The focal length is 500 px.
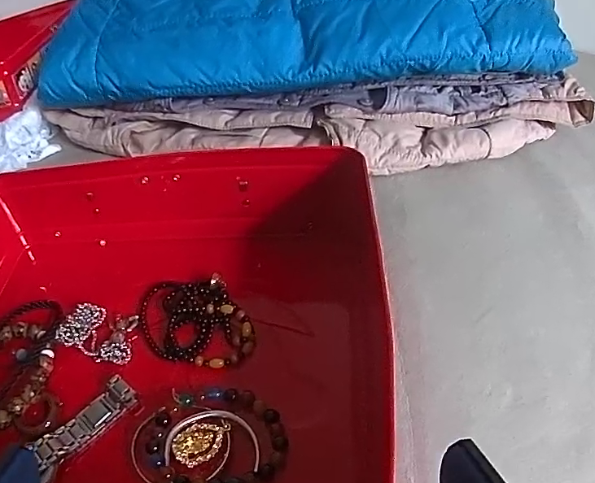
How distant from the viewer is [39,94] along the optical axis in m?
0.408

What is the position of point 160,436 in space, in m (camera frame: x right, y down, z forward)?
(-0.064, 0.093, 0.219)

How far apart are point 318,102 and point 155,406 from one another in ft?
0.875

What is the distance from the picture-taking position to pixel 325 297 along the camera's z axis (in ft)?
0.956

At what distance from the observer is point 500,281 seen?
0.965 ft

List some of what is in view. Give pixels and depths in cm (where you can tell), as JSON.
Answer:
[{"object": "big red tray", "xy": [173, 171], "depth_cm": 30.2}, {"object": "gold pendant", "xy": [209, 447], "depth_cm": 21.9}, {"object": "tassel", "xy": [6, 368], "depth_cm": 25.6}, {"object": "silver chain", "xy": [85, 324]}, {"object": "blue quilted jacket", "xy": [304, 24], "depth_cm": 38.1}, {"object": "metal watch", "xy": [85, 427], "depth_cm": 22.8}]

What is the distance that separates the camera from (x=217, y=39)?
1.259ft

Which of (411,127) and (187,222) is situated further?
(411,127)

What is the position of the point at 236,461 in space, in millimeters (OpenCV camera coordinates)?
(-27, 103, 217)

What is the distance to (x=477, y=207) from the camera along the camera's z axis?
34.5 cm

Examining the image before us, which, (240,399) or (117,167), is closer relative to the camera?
(240,399)

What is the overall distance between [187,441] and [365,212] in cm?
14.5

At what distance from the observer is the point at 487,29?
0.358 meters

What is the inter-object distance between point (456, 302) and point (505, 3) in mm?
277

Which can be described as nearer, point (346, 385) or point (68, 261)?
point (346, 385)

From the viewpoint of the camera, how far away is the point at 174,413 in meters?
0.228

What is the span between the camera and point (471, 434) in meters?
0.223

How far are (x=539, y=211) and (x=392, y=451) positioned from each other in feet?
0.848
